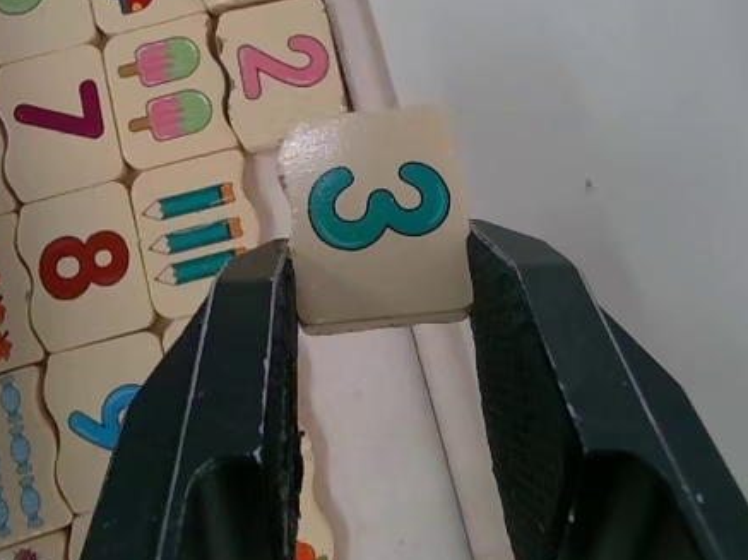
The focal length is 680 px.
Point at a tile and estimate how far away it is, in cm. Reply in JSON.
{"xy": [370, 180], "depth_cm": 10.3}
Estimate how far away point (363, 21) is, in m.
0.17
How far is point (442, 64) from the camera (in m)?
0.17
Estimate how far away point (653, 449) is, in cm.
5.9
